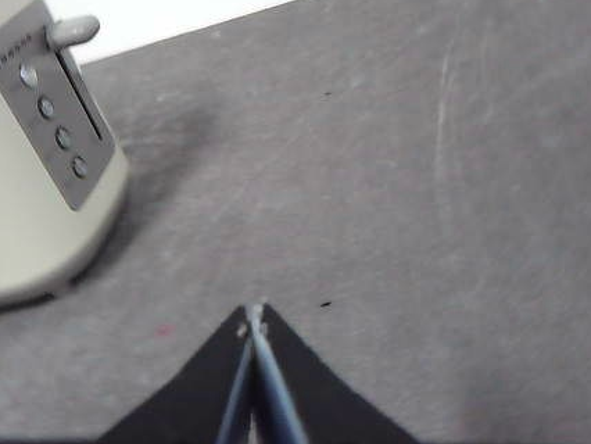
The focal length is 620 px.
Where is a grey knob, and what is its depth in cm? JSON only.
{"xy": [78, 29], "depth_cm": 37.3}
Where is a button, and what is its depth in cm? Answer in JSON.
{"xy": [78, 164], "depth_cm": 38.8}
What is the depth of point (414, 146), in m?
0.401
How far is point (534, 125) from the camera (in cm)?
37.6
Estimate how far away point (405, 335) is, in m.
0.278
